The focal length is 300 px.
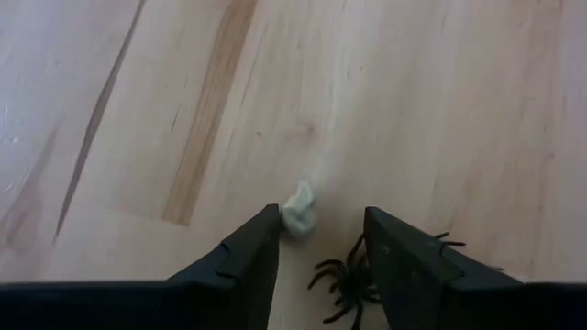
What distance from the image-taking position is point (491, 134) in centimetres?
12.3

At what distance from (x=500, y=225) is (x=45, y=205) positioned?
0.17 metres

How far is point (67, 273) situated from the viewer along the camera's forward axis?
10.3cm

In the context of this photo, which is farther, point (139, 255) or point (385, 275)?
point (139, 255)

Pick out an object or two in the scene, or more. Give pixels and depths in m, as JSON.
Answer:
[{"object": "black spider trinket", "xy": [353, 280], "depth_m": 0.110}, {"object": "small pale trinket", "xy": [300, 206], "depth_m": 0.113}]

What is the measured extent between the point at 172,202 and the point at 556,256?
0.15 metres

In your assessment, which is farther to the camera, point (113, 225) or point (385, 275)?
point (113, 225)

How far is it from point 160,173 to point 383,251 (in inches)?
3.27

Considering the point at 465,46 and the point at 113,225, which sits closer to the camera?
the point at 113,225

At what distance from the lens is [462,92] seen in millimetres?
125

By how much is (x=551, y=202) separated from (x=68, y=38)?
0.20 meters

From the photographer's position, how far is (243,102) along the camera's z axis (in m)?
0.12

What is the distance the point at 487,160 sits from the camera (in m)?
0.12

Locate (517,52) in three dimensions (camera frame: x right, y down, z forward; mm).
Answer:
(98, -51, 130)

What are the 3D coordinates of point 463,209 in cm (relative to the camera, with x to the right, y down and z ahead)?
(6.7, 1.7, 11.8)

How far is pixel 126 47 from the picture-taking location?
0.12 meters

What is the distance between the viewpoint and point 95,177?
0.356ft

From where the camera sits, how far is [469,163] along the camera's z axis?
0.396ft
